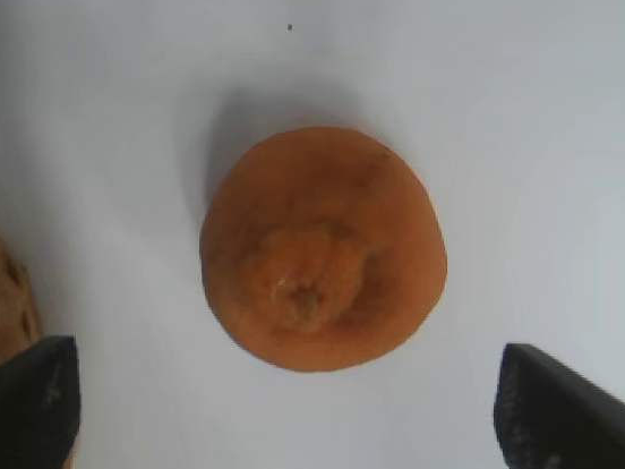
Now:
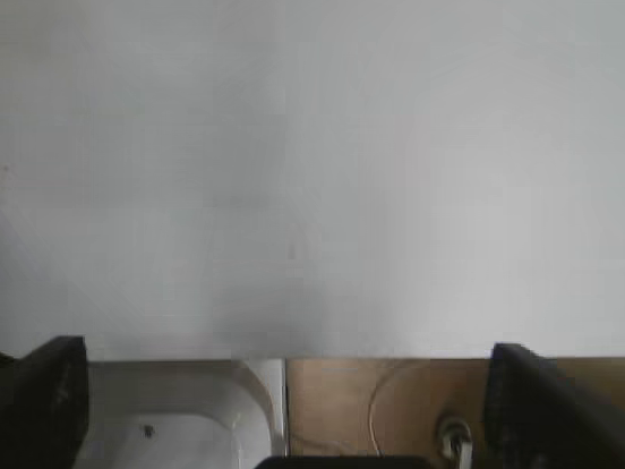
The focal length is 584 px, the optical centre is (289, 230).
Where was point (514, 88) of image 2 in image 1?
out of view
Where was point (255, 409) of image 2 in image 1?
out of view
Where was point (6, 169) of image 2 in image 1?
out of view
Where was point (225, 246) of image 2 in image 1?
out of view
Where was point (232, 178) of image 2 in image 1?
out of view
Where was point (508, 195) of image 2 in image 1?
out of view
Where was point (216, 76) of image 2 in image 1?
out of view
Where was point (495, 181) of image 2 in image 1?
out of view
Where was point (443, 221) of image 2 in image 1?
out of view
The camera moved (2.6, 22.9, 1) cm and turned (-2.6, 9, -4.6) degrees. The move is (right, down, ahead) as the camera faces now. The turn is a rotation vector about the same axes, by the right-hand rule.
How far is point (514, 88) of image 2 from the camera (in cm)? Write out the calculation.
Same point in image 1: out of view, so can't triangulate
Depth by eye ≈ 28.5 cm
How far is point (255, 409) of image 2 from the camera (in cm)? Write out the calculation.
Same point in image 1: out of view, so can't triangulate
Depth by eye ≈ 57.6 cm
